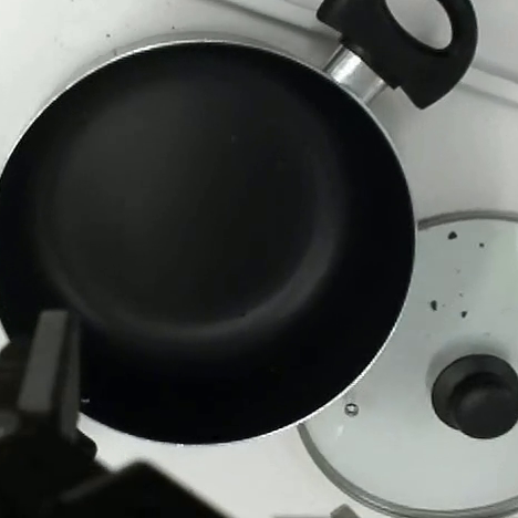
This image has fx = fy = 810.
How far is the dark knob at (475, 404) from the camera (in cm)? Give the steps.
True span ≈ 5.9 cm
Opposite edges: (475, 354), (475, 437)
Apparent span = 437 − 354 = 83 px
Depth = focal length × true span / apparent span = 810 × 5.9 / 83 = 57.6 cm
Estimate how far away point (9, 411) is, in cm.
12.0
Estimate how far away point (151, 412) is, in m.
0.561
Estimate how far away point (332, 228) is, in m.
0.569
